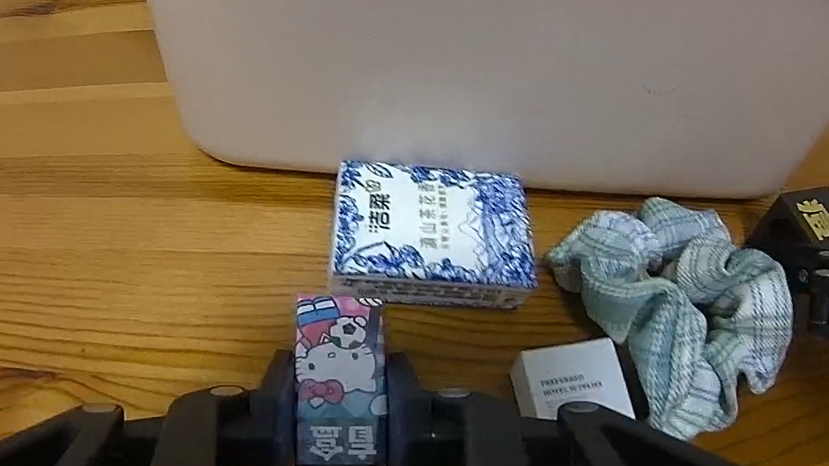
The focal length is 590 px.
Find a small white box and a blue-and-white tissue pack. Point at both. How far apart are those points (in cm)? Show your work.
Small white box: pixel (574, 382), depth ≈ 15.5 cm
Blue-and-white tissue pack: pixel (432, 236), depth ≈ 17.8 cm
Gap across the image ≈ 5.7 cm
Depth gap = 17.8 - 15.5 = 2.3 cm
Distance = √(gap across the image² + depth gap²) = √(5.7² + 2.3²) = 6.1 cm
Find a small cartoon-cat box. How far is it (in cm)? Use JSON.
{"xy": [339, 382], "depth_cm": 13.3}
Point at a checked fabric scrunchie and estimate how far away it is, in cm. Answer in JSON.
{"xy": [681, 311], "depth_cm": 14.5}
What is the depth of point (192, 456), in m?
0.079
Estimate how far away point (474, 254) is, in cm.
17.5
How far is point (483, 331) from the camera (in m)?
0.184
